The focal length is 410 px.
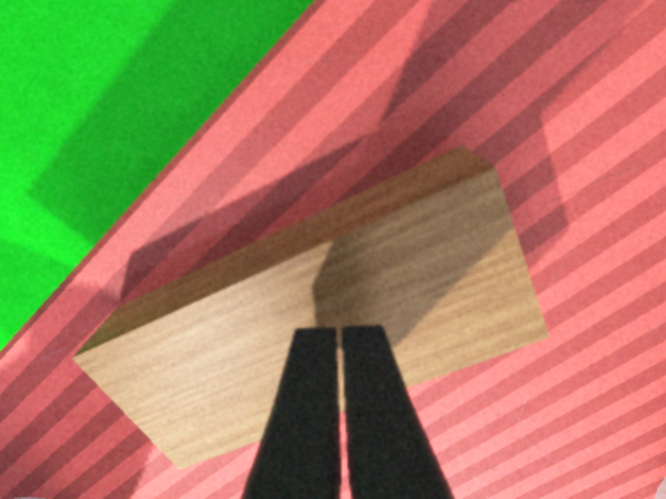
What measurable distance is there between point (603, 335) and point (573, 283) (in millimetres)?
24

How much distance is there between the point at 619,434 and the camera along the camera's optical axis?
14.7 cm

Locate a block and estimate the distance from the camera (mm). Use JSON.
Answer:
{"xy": [314, 272], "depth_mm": 93}

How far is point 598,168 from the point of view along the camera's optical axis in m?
0.107

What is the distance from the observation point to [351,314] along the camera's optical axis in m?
0.097

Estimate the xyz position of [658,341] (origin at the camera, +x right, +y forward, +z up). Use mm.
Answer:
(103, 130, -30)

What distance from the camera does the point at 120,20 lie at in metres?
0.745

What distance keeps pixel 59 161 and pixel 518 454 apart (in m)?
0.980

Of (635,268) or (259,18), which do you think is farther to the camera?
(259,18)

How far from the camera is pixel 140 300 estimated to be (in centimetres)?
11.9

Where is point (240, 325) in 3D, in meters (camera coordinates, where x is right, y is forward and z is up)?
(-0.023, 0.099, -0.019)

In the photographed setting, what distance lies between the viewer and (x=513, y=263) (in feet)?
0.301

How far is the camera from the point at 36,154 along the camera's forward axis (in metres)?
0.843

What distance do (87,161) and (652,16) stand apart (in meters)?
0.962

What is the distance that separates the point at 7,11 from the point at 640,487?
41.27 inches

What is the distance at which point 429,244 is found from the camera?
9.0cm
